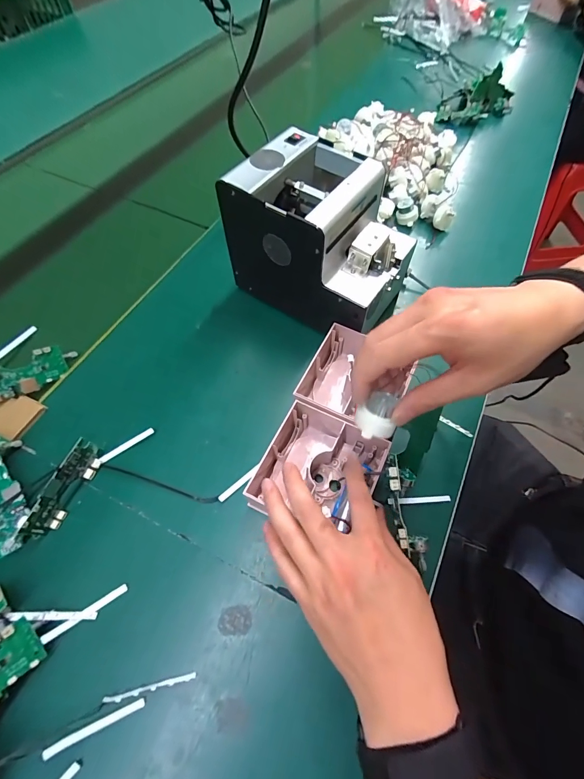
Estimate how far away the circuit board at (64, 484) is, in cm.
31.7
